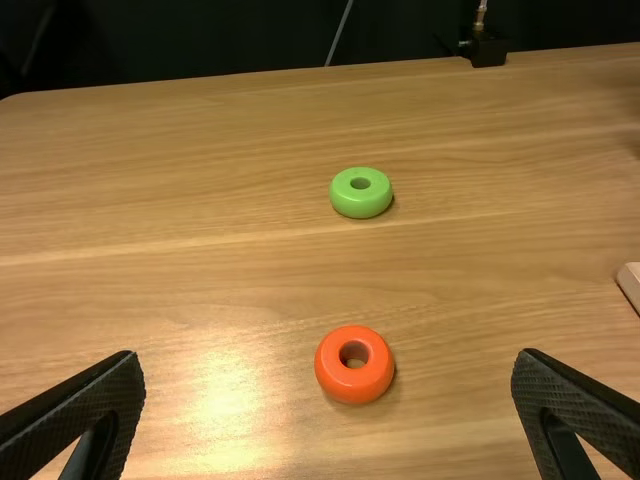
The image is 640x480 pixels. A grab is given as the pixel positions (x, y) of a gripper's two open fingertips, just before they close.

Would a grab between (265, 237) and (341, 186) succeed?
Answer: No

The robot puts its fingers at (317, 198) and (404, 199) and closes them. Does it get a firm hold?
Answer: Yes

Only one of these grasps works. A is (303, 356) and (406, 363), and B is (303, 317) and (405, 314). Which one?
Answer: A

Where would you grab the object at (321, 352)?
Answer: [[296, 369], [411, 373]]

